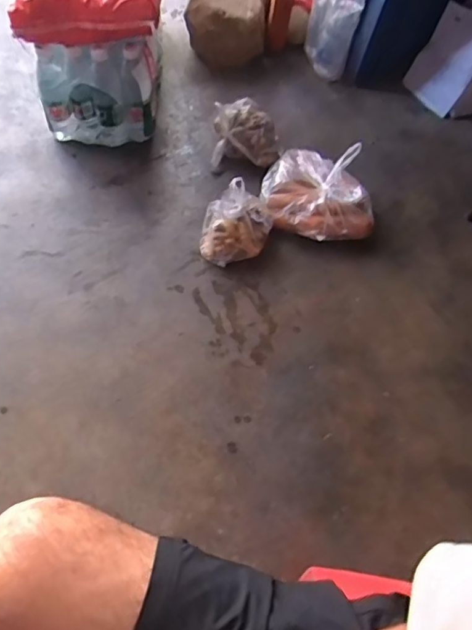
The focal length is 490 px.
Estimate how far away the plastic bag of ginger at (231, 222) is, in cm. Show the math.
Opposite edges: (236, 176), (236, 261)
Physical size ≈ 17.9 cm
Apparent size = 261 - 176 = 85 px
Depth = focal length * physical size / apparent size = 490 * 17.9 / 85 = 103.2 cm
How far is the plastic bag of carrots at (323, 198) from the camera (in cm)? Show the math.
Opposite edges: (260, 197), (370, 197)
Physical size ≈ 24.7 cm
Apparent size = 370 - 260 = 110 px
Depth = focal length * physical size / apparent size = 490 * 24.7 / 110 = 110.0 cm
